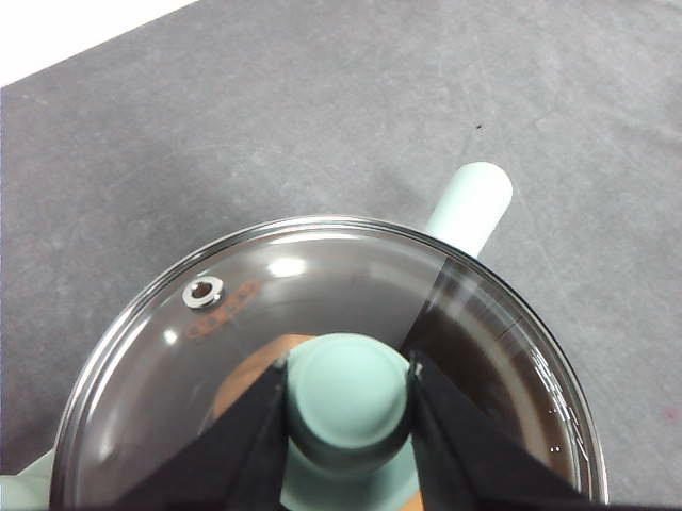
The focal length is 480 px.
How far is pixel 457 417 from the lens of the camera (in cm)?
8.9

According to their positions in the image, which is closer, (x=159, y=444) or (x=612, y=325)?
(x=159, y=444)

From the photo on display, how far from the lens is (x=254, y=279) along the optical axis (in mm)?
184

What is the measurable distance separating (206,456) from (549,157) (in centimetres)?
39.8

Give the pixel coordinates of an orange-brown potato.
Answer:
(249, 375)

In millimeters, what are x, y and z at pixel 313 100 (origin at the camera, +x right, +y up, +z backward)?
(-31, 135, -421)

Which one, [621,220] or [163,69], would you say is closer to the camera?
[621,220]

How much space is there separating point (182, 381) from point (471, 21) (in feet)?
1.507

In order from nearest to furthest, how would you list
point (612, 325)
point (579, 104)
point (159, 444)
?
point (159, 444) → point (612, 325) → point (579, 104)

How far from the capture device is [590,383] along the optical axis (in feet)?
1.040

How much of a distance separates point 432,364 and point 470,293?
7.7 centimetres

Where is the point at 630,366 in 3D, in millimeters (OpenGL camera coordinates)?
(187, -74, -324)

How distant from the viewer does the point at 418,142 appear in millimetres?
406

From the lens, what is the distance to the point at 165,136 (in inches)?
15.33

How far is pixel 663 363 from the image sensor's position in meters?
0.327

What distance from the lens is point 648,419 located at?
0.308m

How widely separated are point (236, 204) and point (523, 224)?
0.220 metres

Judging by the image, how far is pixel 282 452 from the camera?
0.109m
